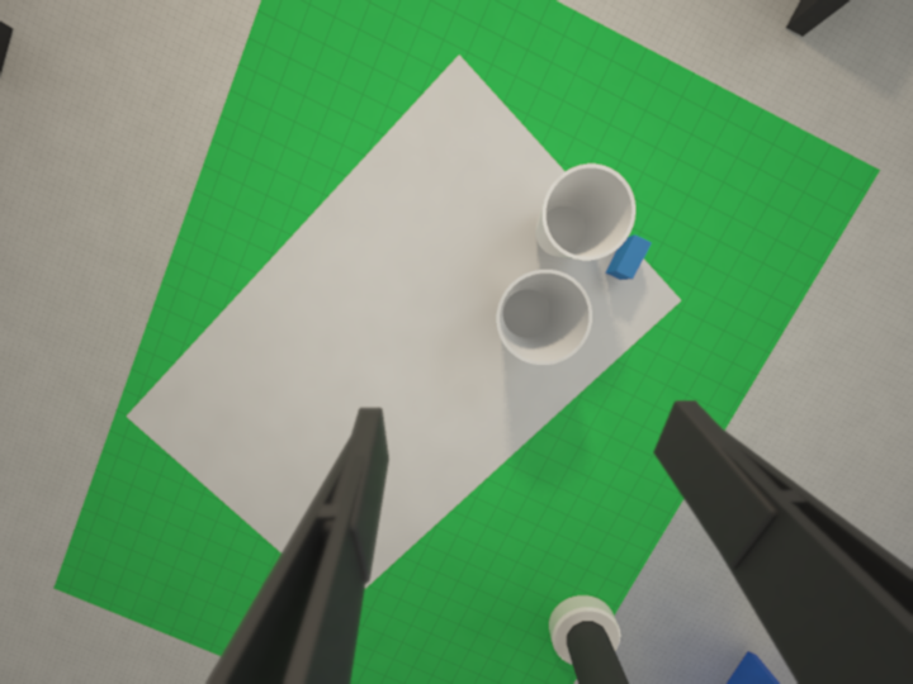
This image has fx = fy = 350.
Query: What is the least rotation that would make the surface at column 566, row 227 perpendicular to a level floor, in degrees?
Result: 90
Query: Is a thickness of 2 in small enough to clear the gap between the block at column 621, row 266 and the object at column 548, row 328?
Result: yes
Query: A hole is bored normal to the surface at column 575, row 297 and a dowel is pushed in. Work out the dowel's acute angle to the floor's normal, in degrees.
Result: 81
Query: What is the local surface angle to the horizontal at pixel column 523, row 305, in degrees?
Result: 0
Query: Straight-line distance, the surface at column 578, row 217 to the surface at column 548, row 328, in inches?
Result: 5
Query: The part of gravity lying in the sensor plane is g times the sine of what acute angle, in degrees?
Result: 7
